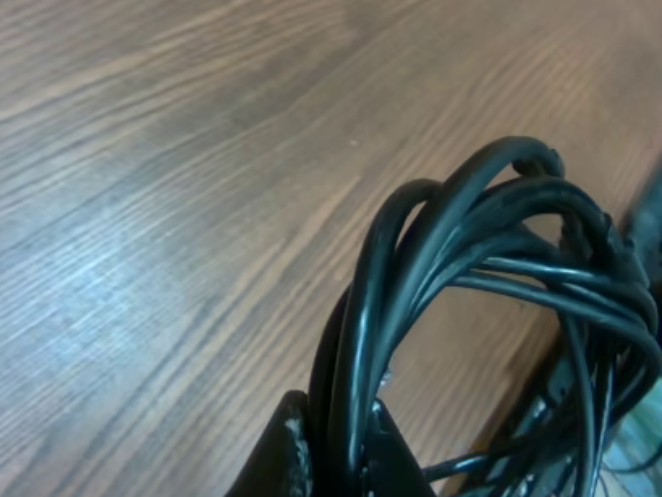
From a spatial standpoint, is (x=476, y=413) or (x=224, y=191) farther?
(x=476, y=413)

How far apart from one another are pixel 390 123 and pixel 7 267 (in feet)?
0.932

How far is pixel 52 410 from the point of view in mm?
275

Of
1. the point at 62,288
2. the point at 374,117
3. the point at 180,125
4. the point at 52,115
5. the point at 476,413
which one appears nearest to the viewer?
the point at 62,288

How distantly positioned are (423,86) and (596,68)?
0.818 feet

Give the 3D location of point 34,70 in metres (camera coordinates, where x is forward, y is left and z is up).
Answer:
(0.321, 0.181, 0.109)

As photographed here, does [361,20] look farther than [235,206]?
Yes

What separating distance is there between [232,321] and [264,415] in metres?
0.059

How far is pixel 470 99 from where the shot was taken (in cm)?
46.8

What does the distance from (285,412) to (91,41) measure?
13.27 inches

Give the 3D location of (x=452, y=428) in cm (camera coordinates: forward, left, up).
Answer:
(36.5, -8.4, -12.4)

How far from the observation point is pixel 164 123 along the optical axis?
0.344m

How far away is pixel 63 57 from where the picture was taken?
1.084 ft

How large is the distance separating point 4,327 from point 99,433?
0.074 meters

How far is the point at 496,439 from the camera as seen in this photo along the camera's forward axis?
14.82 inches

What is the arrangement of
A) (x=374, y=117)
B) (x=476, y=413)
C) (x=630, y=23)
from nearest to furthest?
1. (x=476, y=413)
2. (x=374, y=117)
3. (x=630, y=23)

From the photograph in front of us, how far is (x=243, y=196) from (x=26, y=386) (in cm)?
16.4

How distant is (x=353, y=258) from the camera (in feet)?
1.222

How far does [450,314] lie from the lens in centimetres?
39.2

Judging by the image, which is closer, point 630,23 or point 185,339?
point 185,339

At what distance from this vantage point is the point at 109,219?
12.32 inches

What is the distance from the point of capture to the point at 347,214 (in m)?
0.381

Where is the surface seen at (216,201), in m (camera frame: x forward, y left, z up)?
(0.344, 0.075, 0.031)
